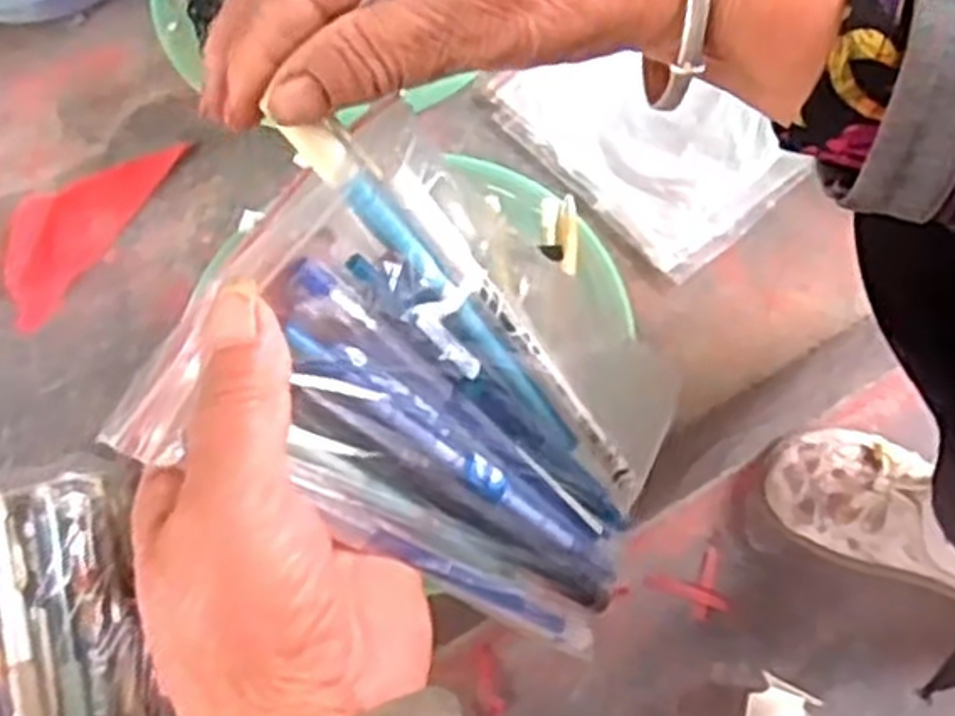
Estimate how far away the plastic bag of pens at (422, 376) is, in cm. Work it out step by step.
Edges: (212, 263), (657, 457)
Actual size: about 14.3 cm
Size in the image = sqrt((657 - 212)^2 + (457 - 263)^2) = 485 px
Focal length: about 1090 px
Distance from the camera = focal length * actual size / size in the image = 1090 * 14.3 / 485 = 32.1 cm
